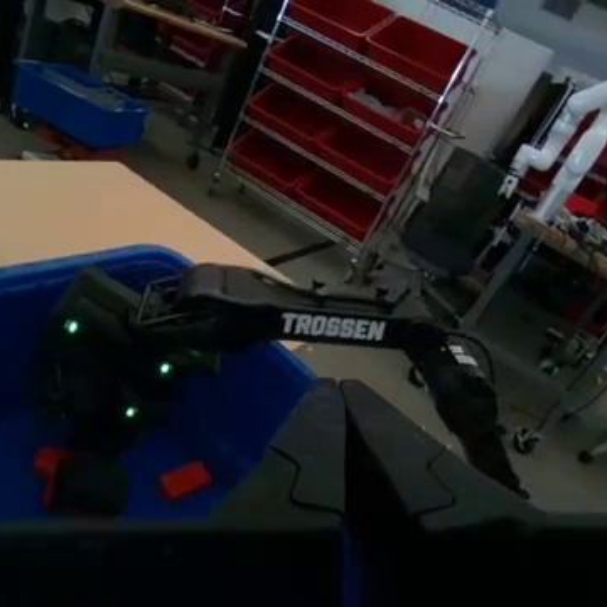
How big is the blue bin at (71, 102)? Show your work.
Physical size ≈ 69.6 cm
Edge pixels: (15, 74), (141, 137)
Apparent size = √((141 - 15)² + (137 - 74)²) = 141 px
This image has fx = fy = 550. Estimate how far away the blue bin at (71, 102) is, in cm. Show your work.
Depth = focal length · physical size / apparent size = 550 · 69.6 / 141 = 271.5 cm
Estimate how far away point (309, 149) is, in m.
3.510
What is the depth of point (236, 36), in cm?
369.0
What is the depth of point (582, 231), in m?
2.354
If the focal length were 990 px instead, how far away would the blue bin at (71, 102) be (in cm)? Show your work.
Depth = focal length · physical size / apparent size = 990 · 69.6 / 141 = 488.7 cm
